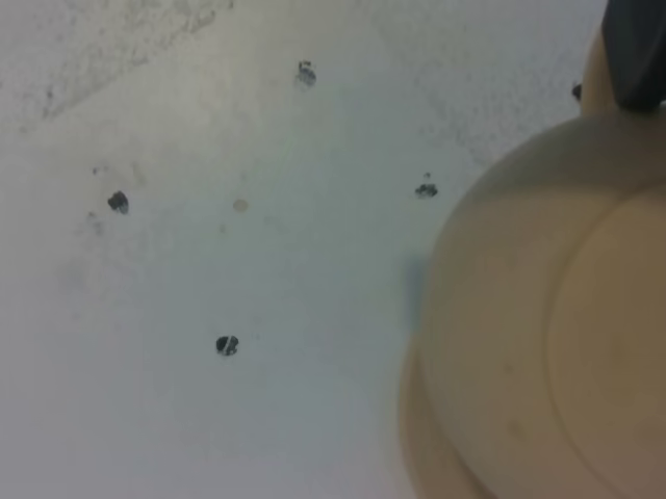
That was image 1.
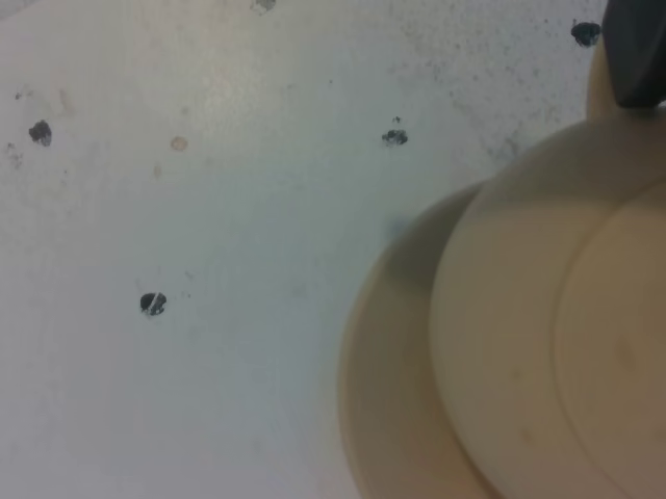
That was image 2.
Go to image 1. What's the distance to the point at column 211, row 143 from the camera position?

21.0 centimetres.

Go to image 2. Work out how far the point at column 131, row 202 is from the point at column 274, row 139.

4.2 centimetres.

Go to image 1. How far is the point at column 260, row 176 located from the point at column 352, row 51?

5.0 centimetres.

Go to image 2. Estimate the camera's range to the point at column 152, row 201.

17.3 centimetres.

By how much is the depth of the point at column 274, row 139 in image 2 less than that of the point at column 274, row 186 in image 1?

4.2 centimetres.

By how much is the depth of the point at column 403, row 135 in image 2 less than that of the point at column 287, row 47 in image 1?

3.7 centimetres.

